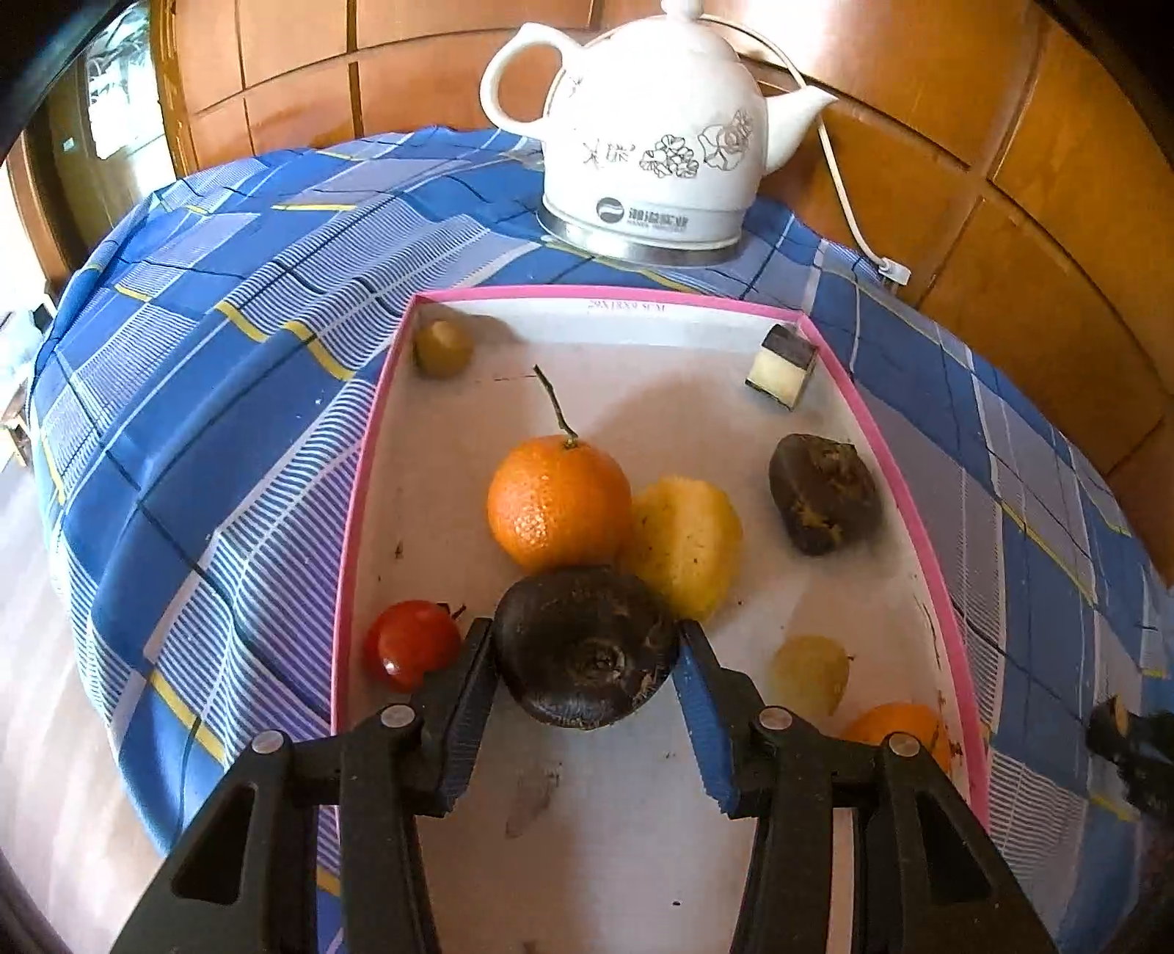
Prompt: which one is more distant the white ceramic kettle or the yellow fruit at (687,544)
Response: the white ceramic kettle

Prompt: Estimate depth: the red tomato. Round it.
Response: 10 cm

Prompt: I'm curious how wide the dark brown round fruit at (588,665) is. Round it.
Response: 4 cm

Prompt: please estimate depth for the small green fruit at (442,347)
Round it.
Response: 17 cm

Prompt: nearer the camera? the dark brown round fruit at (588,665) or the pink-rimmed box
Response: the dark brown round fruit

Prompt: Report the depth value at the stem. Round it.
Response: 17 cm

